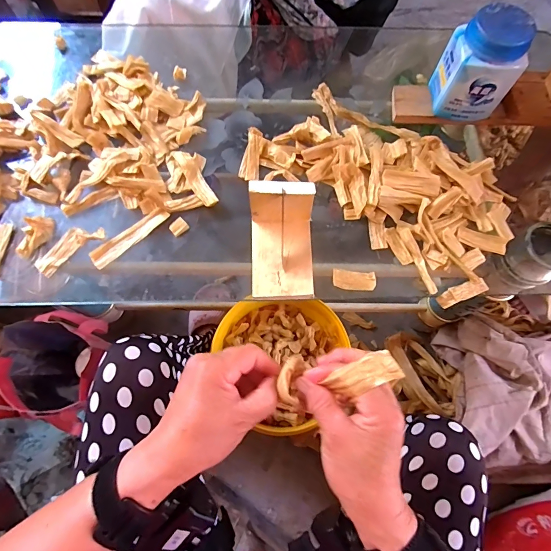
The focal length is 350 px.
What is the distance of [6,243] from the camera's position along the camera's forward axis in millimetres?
458

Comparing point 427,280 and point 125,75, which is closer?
point 427,280

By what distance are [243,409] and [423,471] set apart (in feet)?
0.793

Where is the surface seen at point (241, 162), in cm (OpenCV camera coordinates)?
(-4.9, -16.3, 50.3)

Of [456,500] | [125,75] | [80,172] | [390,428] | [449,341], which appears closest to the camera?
[390,428]

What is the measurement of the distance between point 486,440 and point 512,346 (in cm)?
18.6

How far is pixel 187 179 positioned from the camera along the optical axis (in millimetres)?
489

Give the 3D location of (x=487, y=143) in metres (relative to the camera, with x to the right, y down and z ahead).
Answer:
(0.634, -0.395, 1.042)

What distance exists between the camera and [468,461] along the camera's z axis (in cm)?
36.9

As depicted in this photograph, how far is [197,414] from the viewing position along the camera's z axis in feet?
0.847

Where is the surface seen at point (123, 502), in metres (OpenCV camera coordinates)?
(-0.106, 0.159, 0.244)

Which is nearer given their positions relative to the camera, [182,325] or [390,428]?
[390,428]

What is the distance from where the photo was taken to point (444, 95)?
1.609 feet

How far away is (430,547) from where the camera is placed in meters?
0.249

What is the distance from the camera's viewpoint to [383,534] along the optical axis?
0.798 feet

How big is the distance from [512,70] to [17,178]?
2.211ft

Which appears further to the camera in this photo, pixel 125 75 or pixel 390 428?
pixel 125 75

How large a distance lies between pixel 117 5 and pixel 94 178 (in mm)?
380

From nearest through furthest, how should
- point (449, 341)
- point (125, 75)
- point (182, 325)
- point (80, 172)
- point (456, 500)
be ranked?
point (456, 500), point (80, 172), point (125, 75), point (449, 341), point (182, 325)

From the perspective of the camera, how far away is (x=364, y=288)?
0.447 m

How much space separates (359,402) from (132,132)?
1.590ft

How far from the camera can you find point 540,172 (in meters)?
0.851

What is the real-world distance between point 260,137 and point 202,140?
0.088 meters
